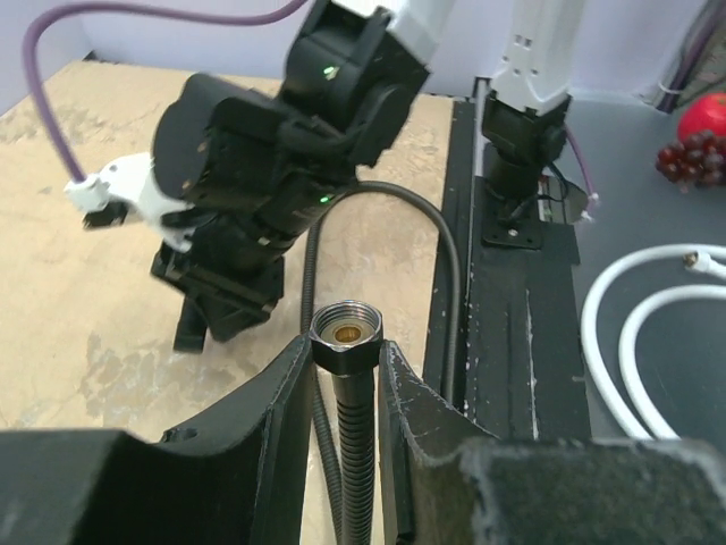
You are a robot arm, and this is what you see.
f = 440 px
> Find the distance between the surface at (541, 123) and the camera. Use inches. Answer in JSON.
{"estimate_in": 17.8}
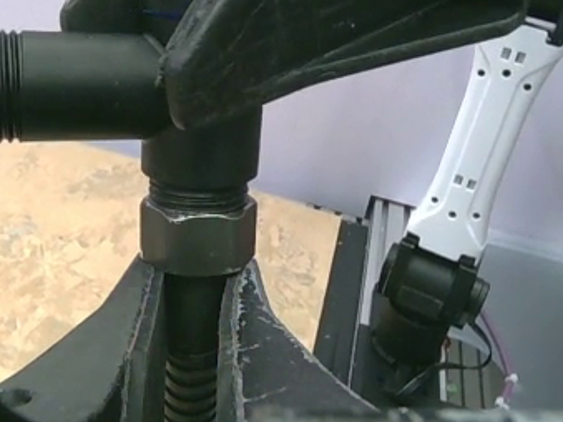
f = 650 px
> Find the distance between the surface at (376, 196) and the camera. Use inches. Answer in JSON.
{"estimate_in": 36.0}
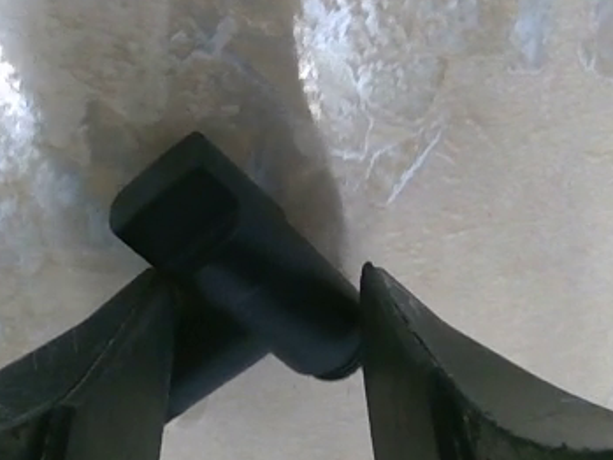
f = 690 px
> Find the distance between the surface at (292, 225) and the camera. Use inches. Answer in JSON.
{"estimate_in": 6.2}
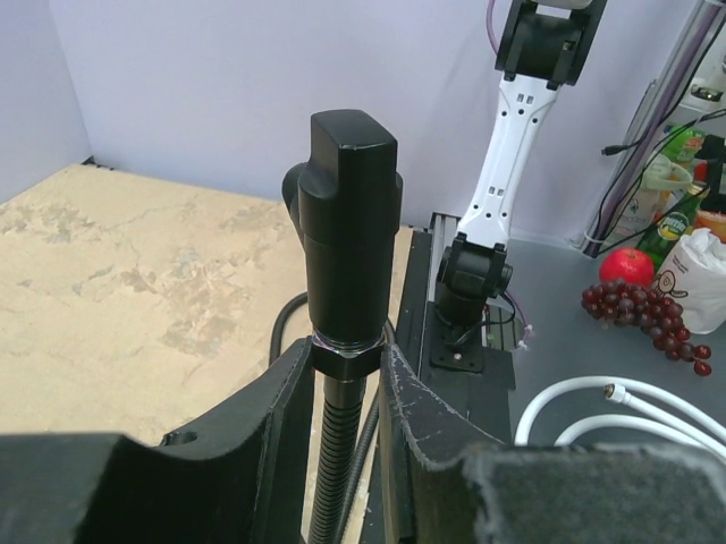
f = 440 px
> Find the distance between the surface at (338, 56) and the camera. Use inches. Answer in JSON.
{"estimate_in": 29.0}
